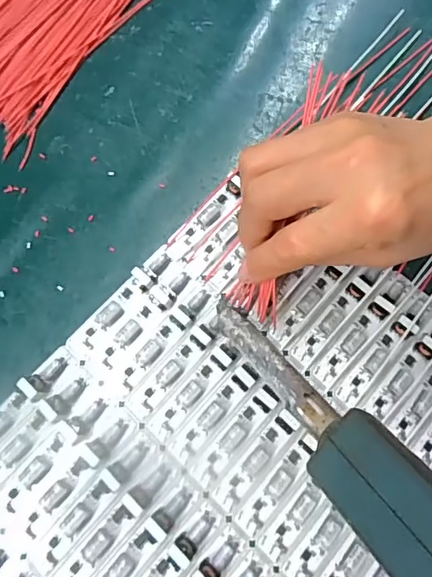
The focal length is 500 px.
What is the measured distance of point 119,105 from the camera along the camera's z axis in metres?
0.304

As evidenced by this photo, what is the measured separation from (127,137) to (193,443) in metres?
0.179

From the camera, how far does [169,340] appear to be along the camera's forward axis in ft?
0.891

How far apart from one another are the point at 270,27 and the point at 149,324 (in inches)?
8.23

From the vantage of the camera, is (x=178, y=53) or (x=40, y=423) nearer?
(x=40, y=423)

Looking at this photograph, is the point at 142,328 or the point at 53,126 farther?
the point at 53,126

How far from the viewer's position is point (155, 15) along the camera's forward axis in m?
0.317

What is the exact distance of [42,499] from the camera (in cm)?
25.6

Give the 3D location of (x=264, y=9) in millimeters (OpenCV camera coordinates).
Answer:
(33, -190, 312)

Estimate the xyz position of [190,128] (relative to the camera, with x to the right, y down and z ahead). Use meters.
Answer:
(-0.016, -0.100, 0.299)

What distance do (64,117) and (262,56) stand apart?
13.2cm

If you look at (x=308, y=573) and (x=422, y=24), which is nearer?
(x=308, y=573)

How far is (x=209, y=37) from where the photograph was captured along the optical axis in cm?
31.1

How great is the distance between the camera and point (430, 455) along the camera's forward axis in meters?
0.252

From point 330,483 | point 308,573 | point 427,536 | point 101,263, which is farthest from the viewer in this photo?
point 101,263

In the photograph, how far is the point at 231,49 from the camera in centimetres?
30.7

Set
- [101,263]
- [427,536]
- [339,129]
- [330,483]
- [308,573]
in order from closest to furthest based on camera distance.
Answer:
[427,536]
[330,483]
[339,129]
[308,573]
[101,263]

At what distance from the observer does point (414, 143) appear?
0.206 meters

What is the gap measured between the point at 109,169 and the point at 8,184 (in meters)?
0.059

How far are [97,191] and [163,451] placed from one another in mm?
147

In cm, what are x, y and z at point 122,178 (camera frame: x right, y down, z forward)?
(-5.6, -6.7, 29.4)

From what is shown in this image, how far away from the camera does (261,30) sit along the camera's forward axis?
0.309 metres

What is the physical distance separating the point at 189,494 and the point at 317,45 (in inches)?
10.74
